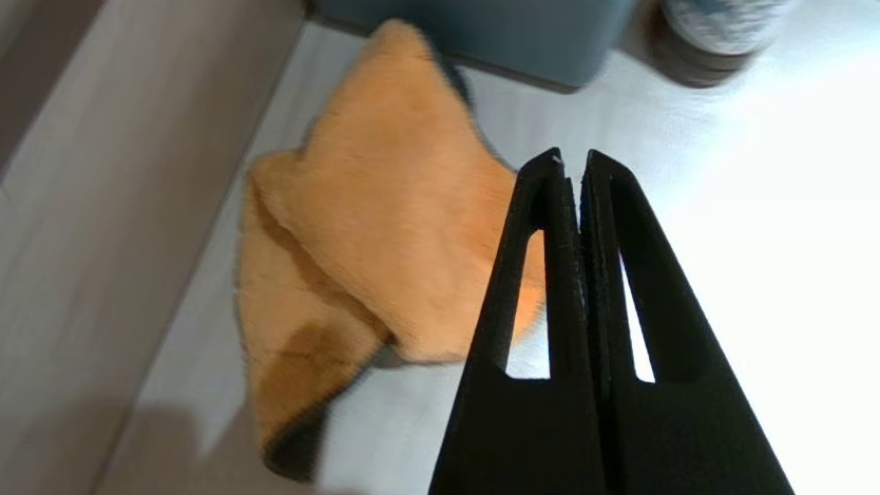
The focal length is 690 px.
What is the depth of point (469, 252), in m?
0.313
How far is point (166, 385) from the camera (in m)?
0.313
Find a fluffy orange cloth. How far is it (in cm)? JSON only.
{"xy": [376, 205], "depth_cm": 28.5}
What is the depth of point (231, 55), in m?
0.304
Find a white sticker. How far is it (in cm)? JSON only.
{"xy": [723, 13], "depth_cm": 34.2}
